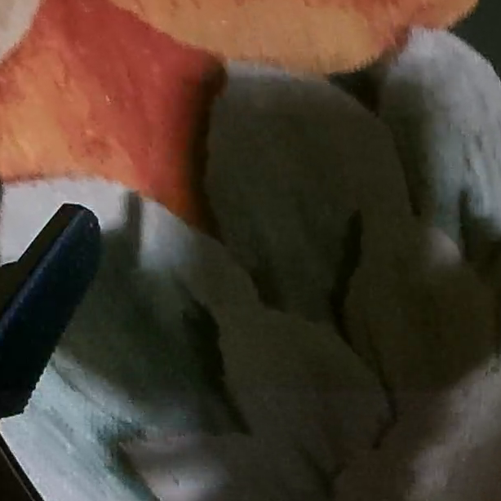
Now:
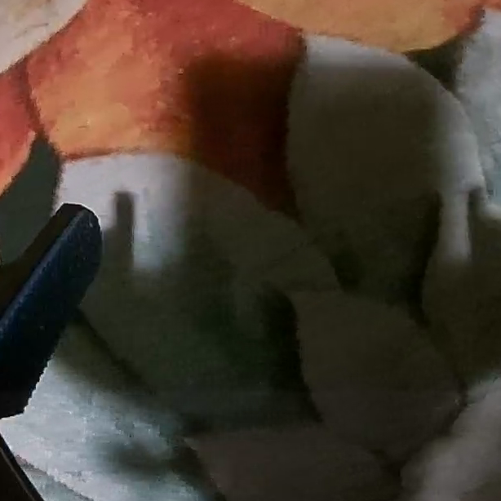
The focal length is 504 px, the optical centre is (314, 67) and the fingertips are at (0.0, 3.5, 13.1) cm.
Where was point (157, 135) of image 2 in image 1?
[86, 160]
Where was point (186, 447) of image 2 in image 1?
[121, 451]
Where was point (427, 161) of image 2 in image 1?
[349, 182]
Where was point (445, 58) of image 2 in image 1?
[368, 79]
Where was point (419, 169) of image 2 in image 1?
[341, 189]
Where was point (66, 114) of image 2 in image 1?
[5, 141]
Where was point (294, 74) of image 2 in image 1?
[214, 100]
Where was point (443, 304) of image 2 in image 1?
[367, 321]
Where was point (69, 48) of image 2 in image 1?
[8, 79]
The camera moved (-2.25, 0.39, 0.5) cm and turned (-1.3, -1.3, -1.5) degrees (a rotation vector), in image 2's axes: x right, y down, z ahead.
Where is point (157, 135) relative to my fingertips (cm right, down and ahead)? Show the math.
Same point in image 1: (86, 160)
Lens distortion: too large to triangulate
Depth ≈ 14.0 cm
Right of the camera ≈ -4.6 cm
Down from the camera ≈ 2.0 cm
Offset = (right, down, depth) - fingertips = (-4.6, 2.0, 14.0) - (0.0, 3.5, 13.1) = (-4.6, -1.5, 0.9) cm
Between the fingers? maybe
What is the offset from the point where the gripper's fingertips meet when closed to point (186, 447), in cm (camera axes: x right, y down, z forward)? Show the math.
Same point in image 1: (121, 451)
Lens distortion: too large to triangulate
Depth ≈ 11.3 cm
Right of the camera ≈ -3.7 cm
Down from the camera ≈ 11.2 cm
Offset = (right, down, depth) - fingertips = (-3.7, 11.2, 11.3) - (0.0, 3.5, 13.1) = (-3.7, 7.7, -1.8) cm
Between the fingers? no
